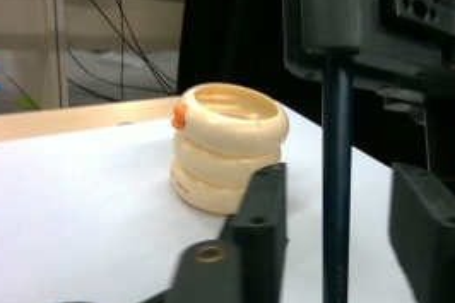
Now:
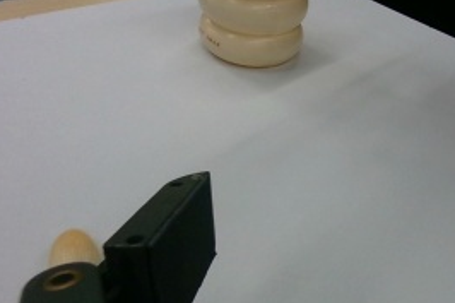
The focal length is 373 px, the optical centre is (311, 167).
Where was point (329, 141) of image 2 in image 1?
out of view
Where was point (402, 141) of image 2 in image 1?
out of view
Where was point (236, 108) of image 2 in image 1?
hidden
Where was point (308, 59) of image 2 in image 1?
hidden
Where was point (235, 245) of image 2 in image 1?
out of view
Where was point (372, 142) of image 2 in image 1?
out of view
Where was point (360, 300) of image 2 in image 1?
out of view
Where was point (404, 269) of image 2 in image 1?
out of view
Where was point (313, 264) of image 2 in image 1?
out of view
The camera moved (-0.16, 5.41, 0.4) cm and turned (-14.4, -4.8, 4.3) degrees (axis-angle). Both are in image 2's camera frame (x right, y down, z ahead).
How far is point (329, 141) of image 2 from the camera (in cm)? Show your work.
Same point in image 1: out of view, so can't triangulate
Depth ~ 30.2 cm
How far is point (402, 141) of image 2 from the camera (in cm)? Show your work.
Same point in image 1: out of view, so can't triangulate
Depth ~ 32.0 cm
